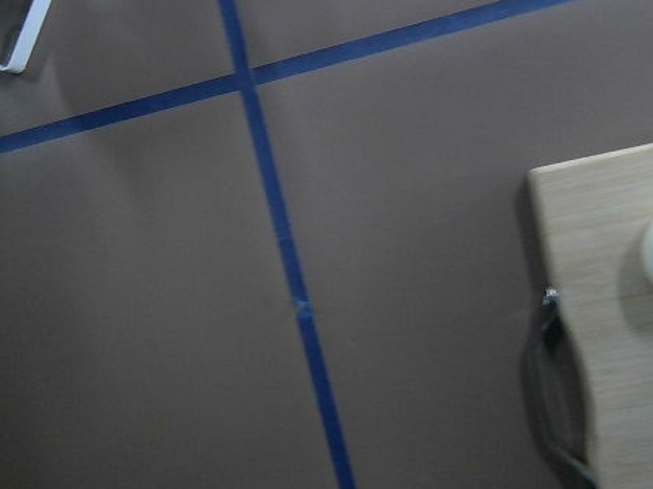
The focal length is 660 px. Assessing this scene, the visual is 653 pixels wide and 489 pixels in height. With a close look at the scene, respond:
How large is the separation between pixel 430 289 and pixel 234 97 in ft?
0.508

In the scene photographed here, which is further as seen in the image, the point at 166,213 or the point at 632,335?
the point at 166,213

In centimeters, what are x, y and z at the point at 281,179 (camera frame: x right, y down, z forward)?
(-2.5, -3.7, 37.4)

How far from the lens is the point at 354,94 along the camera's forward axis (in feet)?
1.194

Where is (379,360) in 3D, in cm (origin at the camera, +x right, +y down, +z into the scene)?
(3.0, 6.6, 37.8)

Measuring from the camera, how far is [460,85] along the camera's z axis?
0.357 m

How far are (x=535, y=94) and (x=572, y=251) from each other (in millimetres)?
85

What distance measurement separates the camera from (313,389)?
0.385 metres

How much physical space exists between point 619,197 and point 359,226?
134 mm

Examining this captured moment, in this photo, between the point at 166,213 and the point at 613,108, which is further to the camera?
the point at 166,213

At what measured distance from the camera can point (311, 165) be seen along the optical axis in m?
0.371

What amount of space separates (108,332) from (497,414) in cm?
23.1

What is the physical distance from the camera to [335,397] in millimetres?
383

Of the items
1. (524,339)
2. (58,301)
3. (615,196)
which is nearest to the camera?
(615,196)

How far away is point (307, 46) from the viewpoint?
364mm

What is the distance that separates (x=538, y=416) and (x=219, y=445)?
18.4 centimetres

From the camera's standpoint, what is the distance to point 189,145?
1.239 ft

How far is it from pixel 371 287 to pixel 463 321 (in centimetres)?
5.4

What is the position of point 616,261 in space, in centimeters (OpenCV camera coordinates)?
(14.8, 0.9, 34.2)

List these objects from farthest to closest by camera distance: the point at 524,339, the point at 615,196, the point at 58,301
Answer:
the point at 58,301 > the point at 524,339 > the point at 615,196

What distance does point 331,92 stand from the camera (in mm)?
365

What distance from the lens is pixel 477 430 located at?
376mm

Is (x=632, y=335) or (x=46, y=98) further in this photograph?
(x=46, y=98)
